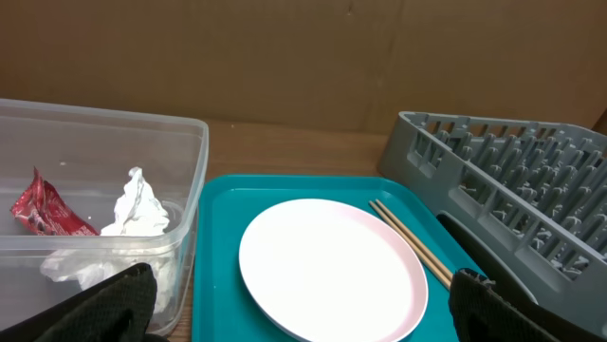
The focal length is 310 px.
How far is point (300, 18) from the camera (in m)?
0.524
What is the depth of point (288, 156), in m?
0.522
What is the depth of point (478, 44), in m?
0.612
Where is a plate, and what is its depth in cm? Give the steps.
Pixel: (332, 270)
Edges: (241, 270), (423, 270)
Size in pixels = 423 - 241 = 182 px
Real size ~ 18.0 cm
Distance from the camera = focal length * real size / size in pixels = 310 * 18.0 / 182 = 30.7 cm
